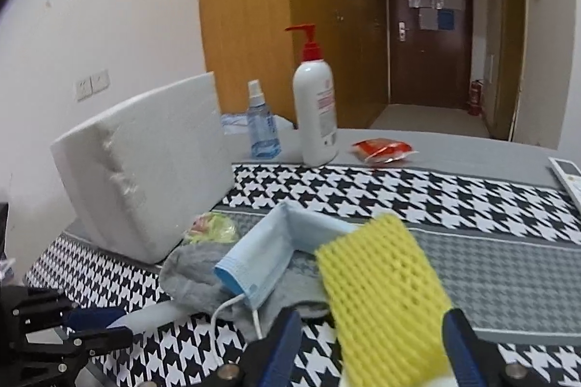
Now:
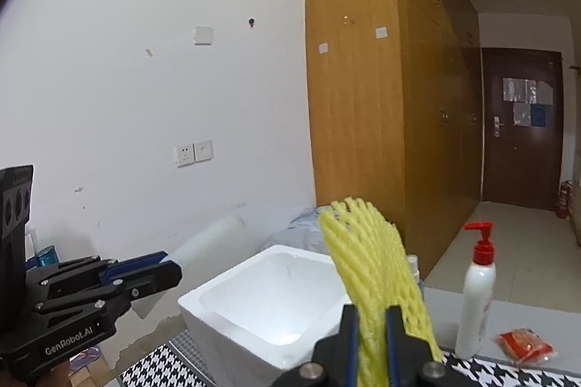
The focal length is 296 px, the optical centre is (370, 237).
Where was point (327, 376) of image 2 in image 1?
on the gripper
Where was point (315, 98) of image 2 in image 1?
[206, 15]
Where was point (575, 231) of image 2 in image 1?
[488, 125]
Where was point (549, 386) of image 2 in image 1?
[410, 180]
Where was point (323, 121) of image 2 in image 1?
[215, 34]
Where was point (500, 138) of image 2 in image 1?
[405, 42]
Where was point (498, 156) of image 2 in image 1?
[405, 59]
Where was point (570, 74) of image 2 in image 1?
out of view
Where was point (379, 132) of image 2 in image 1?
[268, 34]
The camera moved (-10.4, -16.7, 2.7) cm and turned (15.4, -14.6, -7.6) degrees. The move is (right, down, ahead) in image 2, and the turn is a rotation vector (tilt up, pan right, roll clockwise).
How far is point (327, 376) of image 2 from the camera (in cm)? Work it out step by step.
Same point in image 1: it moves with the camera, so can't triangulate
Estimated depth ≈ 7.4 cm
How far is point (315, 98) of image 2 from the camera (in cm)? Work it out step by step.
Same point in image 1: (206, 15)
Lens distortion: too large to triangulate
Estimated depth ≈ 153.5 cm
